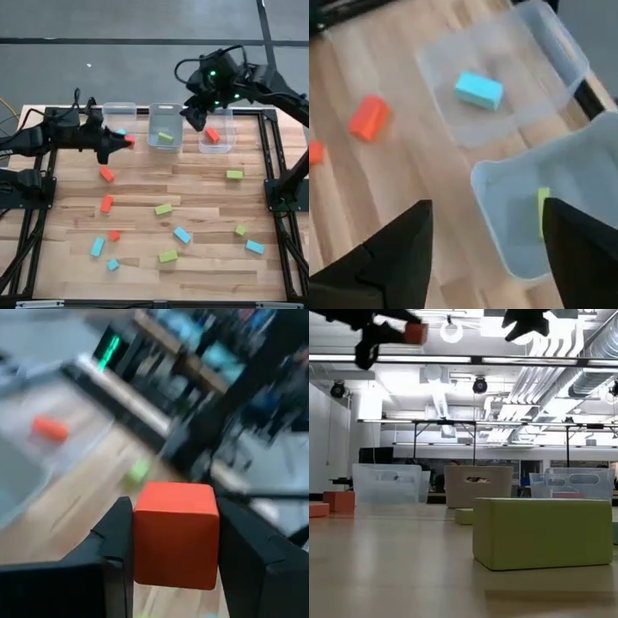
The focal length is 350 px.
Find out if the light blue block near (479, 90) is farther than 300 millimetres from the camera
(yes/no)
Yes.
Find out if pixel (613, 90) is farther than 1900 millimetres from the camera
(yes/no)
No.
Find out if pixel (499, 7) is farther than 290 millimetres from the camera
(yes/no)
Yes.
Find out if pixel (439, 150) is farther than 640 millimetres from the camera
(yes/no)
No.
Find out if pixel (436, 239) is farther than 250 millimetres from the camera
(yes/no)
Yes.
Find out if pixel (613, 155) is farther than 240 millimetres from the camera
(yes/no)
Yes.
